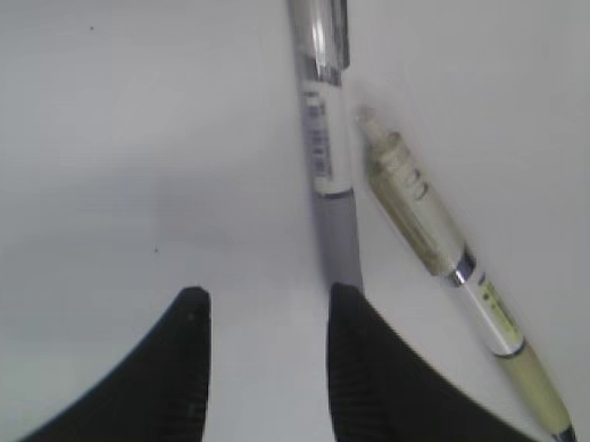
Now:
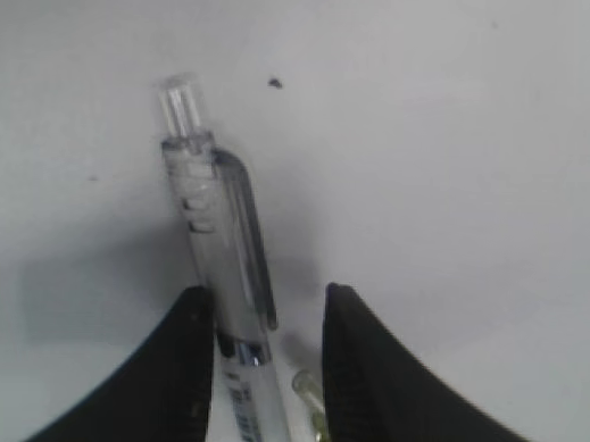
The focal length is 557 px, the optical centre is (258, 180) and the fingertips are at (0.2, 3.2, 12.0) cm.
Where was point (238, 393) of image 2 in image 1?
[315, 109]
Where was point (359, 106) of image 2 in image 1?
out of view
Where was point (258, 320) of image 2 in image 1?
[337, 56]
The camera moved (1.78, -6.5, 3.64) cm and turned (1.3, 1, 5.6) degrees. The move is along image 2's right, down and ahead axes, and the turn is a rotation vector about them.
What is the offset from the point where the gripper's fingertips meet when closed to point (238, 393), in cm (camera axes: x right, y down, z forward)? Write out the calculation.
In image 1: (315, 109)
Lens distortion: small
Without the rotation = (315, 109) rotated by (-1.3, -1, -5.6) degrees = (299, 117)
Shift in y = 117 - 393 = -276 px
Pixels from centre = 117 - 180 = -63 px
Depth = (focal length * move down - pixels from centre * move ahead) / shift = (557 * (-6.5) - (-63) * 3.64) / (-276) = (-3620.5 - (-229.32)) / (-276) = -3391.18 / (-276) = 12.3 cm
Right of the camera = (x - centre x) * depth / focal length = (238 - 258) * 12.3 / 557 = -0.4 cm
Down from the camera = (y - centre y) * depth / focal length = (393 - 180) * 12.3 / 557 = 4.7 cm
Offset = (right, down, depth) - fingertips = (-0.4, 4.7, 12.3) - (0.2, 3.2, 12.0) = (-0.6, 1.5, 0.3) cm
Would the fingertips close on that exact spot? maybe
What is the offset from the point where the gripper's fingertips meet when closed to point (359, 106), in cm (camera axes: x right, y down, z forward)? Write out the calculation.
In image 1: out of view, so can't triangulate
Estimated depth: about 12.0 cm
Right of the camera = (x - centre x) * depth / focal length = (359 - 258) * 12.0 / 557 = 2.2 cm
Down from the camera = (y - centre y) * depth / focal length = (106 - 180) * 12.0 / 557 = -1.6 cm
Offset = (right, down, depth) - fingertips = (2.2, -1.6, 12.0) - (0.2, 3.2, 12.0) = (2.0, -4.8, 0.0) cm
Would the fingertips close on that exact spot? no
